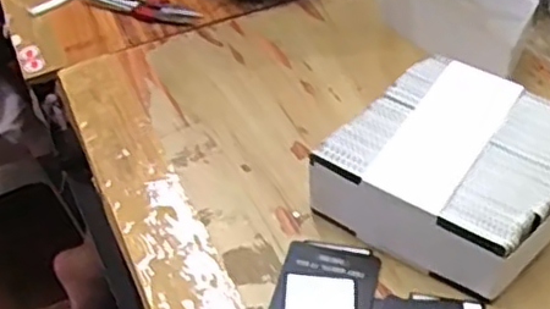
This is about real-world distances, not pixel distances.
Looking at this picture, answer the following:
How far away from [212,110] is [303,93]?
0.203ft

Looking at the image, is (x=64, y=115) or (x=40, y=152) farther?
(x=40, y=152)

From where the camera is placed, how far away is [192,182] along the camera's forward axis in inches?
17.60

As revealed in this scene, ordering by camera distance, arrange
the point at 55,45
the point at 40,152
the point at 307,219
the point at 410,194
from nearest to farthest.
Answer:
the point at 410,194, the point at 307,219, the point at 55,45, the point at 40,152

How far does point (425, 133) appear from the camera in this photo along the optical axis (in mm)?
393

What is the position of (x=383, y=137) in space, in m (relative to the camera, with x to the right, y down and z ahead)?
(0.056, -0.009, 0.394)

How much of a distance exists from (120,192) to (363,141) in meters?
0.151

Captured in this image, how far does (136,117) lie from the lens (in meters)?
0.479

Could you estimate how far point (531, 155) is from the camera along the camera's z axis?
38.2 cm

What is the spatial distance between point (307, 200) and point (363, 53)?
13.2 centimetres

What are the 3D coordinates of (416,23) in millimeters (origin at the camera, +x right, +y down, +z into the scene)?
(97, -90, 525)

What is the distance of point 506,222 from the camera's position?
0.357 m

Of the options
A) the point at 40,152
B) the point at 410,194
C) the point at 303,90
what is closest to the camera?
the point at 410,194

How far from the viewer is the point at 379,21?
0.536 meters

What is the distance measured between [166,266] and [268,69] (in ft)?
0.563

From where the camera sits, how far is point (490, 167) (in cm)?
37.7

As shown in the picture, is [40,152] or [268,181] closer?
[268,181]

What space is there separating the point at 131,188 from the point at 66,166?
5.99 inches

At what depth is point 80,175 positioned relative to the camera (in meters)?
0.590

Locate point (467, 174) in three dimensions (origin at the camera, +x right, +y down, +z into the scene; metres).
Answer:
(0.095, 0.010, 0.374)

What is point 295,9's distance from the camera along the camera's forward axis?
56.0 cm

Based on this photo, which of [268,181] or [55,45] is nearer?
[268,181]

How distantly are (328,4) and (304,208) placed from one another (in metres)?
0.192
